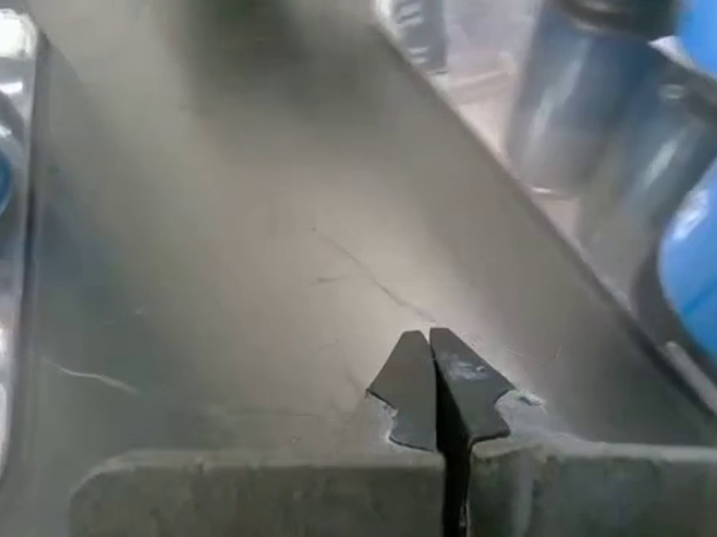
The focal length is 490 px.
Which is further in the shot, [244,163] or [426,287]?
[244,163]

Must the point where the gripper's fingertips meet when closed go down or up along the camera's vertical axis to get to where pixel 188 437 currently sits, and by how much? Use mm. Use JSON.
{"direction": "down", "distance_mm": 23}

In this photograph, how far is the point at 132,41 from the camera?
225mm

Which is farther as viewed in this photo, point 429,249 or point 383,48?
point 383,48

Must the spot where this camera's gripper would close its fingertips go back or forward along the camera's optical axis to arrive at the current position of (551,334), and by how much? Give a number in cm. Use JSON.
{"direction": "forward", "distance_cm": 2.5}

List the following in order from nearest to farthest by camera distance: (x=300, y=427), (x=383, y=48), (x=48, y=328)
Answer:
(x=300, y=427), (x=48, y=328), (x=383, y=48)

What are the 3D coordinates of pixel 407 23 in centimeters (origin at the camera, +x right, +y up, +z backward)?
(2.2, 11.2, -22.1)

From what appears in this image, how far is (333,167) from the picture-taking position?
172mm

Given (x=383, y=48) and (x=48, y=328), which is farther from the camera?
(x=383, y=48)

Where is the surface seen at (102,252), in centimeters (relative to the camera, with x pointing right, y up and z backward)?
(-8.2, 0.5, -15.6)

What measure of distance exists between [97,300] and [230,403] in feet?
0.18

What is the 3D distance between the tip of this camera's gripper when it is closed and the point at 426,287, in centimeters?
3.8

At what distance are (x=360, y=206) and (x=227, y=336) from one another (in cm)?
6.1

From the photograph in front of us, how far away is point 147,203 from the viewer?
16.7 centimetres

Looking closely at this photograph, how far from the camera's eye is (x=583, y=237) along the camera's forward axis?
0.496ft

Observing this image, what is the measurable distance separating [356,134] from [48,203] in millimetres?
111

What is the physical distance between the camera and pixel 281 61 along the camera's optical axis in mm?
210

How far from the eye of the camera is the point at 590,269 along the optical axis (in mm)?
144

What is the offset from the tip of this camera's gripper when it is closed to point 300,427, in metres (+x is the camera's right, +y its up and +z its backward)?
(-0.027, -0.020, -0.009)

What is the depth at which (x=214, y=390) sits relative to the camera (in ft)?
0.41

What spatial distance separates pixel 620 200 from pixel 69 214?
0.608ft

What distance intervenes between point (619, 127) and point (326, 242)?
11.8cm

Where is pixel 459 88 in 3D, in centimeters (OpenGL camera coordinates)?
(4.1, 7.2, -19.4)

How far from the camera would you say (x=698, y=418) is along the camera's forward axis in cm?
11.9

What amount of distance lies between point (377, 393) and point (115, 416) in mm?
82

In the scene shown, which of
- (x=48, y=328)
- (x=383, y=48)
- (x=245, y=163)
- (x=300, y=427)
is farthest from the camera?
(x=383, y=48)

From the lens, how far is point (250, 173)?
0.17 metres
